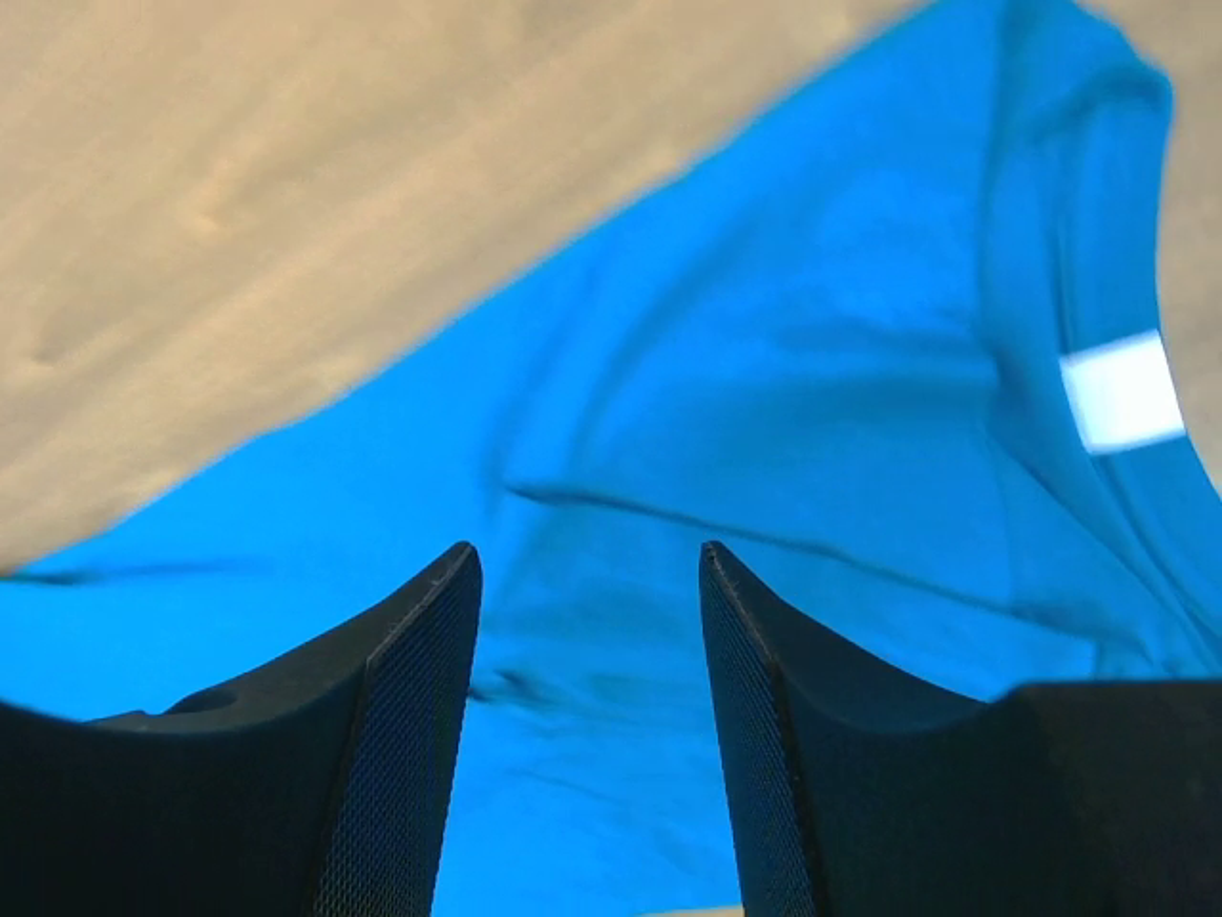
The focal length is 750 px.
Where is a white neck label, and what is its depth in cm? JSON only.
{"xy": [1117, 383], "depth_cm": 19.2}
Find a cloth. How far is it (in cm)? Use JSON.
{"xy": [795, 362], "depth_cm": 21.6}
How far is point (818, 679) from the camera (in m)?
0.082
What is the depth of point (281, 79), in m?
0.255
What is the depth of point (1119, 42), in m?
0.183
